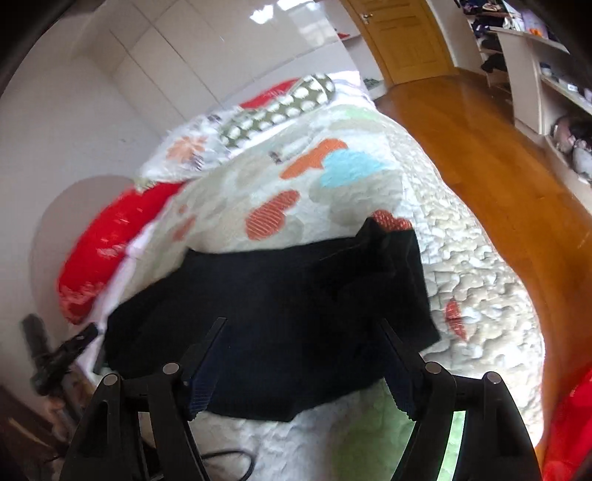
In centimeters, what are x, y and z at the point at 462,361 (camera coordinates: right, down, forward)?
(11.6, 7.2, 11.7)

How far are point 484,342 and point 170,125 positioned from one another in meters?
2.635

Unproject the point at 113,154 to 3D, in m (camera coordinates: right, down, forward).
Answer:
(-1.722, -0.978, 1.449)

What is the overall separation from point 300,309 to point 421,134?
1442 millimetres

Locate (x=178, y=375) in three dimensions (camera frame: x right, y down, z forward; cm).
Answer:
(-4.2, 4.1, 6.5)

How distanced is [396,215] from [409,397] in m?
0.198

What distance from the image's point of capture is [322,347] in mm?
161

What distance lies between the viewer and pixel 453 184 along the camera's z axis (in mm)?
802

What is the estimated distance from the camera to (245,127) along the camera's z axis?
0.639 m

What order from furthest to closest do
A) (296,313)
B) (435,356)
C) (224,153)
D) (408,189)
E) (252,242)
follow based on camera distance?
(224,153) → (252,242) → (408,189) → (296,313) → (435,356)

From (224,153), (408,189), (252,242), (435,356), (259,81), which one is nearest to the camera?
(435,356)

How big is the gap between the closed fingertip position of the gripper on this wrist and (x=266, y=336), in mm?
70

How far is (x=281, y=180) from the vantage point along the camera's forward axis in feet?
1.200

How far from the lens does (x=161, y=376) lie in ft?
0.204

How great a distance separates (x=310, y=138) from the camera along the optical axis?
42.5 centimetres

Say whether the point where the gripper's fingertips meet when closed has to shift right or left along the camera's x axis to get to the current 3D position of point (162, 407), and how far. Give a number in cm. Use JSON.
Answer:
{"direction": "left", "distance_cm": 4.2}

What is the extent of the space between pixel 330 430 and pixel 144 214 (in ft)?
3.169

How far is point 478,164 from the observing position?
78.1 centimetres

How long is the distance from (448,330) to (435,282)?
4.6cm

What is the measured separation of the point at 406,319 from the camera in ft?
0.467

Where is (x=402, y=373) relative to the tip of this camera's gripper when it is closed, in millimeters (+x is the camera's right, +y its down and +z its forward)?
(39, 7, -57)

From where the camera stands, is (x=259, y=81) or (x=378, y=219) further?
(x=259, y=81)

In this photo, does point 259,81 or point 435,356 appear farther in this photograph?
point 259,81

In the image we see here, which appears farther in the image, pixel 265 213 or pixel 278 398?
pixel 265 213

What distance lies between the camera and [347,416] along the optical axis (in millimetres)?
131

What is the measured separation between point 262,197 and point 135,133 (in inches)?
92.71

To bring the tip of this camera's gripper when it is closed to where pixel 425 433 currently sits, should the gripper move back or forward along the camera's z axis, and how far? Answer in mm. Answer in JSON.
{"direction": "back", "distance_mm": 88}
